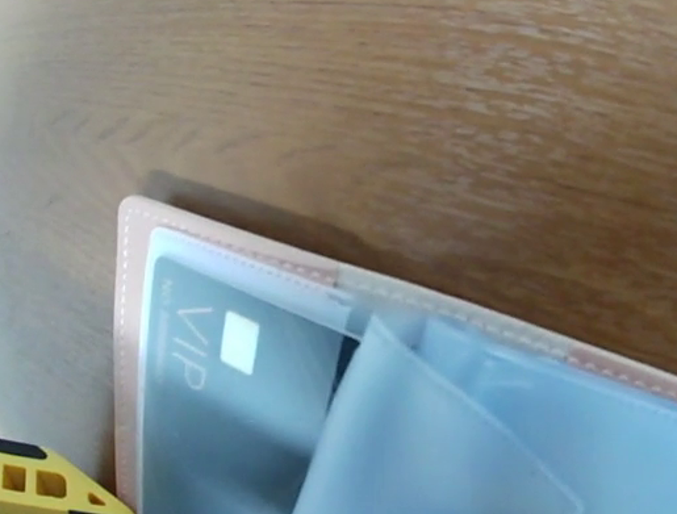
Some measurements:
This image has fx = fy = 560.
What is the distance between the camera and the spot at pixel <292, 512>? Somewhere near 10.4 centimetres.
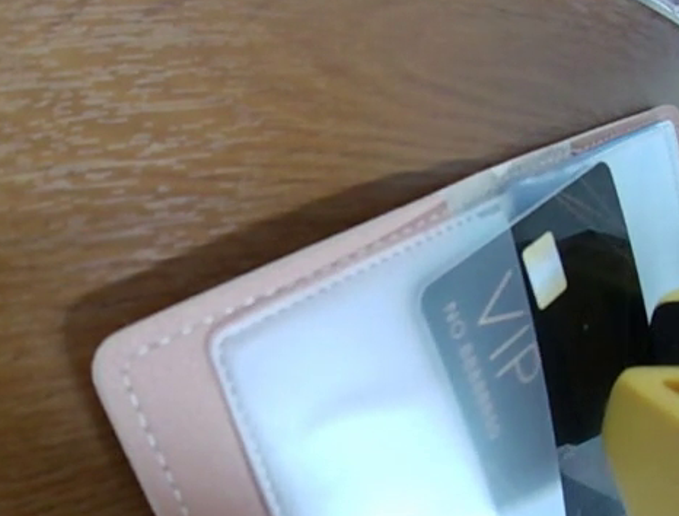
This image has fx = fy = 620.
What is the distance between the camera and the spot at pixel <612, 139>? Somewhere near 12.7 centimetres.
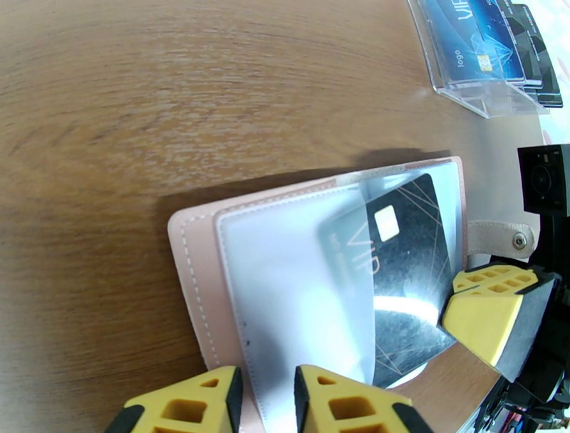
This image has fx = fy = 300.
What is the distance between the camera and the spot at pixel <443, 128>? Somewhere near 14.0 centimetres.
